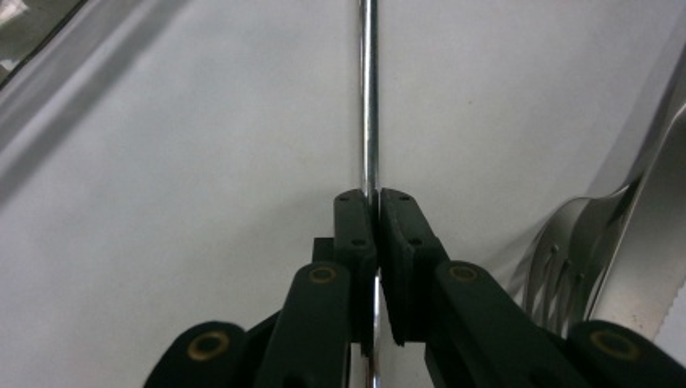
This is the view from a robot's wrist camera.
Prompt: How long would a straight line from the thin shiny metal rod @ (369, 89) to the spot at pixel (554, 20) be, in cm? Leave out the unit.
Response: 7.2

Prompt: what is distance of the thin shiny metal rod @ (369, 89) to the camera
Report lengths in cm. Leave out the unit.
Response: 11.6

Prompt: how far the spot at pixel (507, 253) from the spot at pixel (204, 16)
Report lengths in cm. Leave out the unit.
Response: 12.6

Prompt: Next: the spot at pixel (554, 20) or the spot at pixel (39, 332), which is closer to the camera?
Response: spot at pixel (39, 332)

